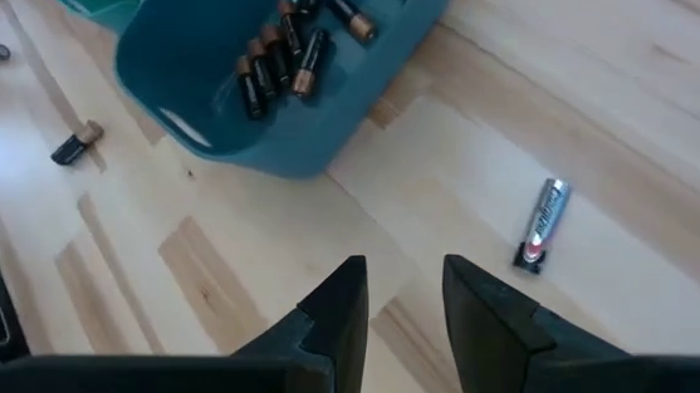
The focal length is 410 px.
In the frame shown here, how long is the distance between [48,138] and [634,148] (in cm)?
47.5

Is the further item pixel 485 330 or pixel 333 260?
pixel 333 260

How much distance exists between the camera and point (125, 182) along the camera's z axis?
340 millimetres

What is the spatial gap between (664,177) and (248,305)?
245 millimetres

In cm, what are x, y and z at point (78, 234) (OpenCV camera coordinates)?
(-22.7, 3.2, 34.6)

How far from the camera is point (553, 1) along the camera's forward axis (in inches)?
9.48

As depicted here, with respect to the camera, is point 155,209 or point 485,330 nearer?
point 485,330

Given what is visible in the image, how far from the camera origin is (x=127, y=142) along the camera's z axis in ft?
1.16

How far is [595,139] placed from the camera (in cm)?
21.2

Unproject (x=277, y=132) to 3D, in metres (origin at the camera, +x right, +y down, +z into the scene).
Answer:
(-0.051, -0.044, 0.289)

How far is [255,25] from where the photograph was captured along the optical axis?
1.008 ft

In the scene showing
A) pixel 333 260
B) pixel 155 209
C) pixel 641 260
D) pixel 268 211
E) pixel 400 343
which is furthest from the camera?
pixel 155 209

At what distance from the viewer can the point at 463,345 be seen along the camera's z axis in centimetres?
8.6

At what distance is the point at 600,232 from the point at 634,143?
50 millimetres

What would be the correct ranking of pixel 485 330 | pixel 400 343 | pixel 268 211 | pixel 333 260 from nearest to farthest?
pixel 485 330 < pixel 400 343 < pixel 333 260 < pixel 268 211

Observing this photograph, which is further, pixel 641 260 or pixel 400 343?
pixel 400 343

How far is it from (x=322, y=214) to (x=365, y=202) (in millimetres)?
29

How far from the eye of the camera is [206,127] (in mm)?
284

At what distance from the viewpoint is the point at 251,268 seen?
272 mm

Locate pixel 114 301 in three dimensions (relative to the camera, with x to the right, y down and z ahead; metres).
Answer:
(-0.178, 0.080, 0.311)

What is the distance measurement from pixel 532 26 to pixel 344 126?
126 millimetres

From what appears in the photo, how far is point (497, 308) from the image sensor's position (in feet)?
0.24

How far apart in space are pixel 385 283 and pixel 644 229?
0.13 meters
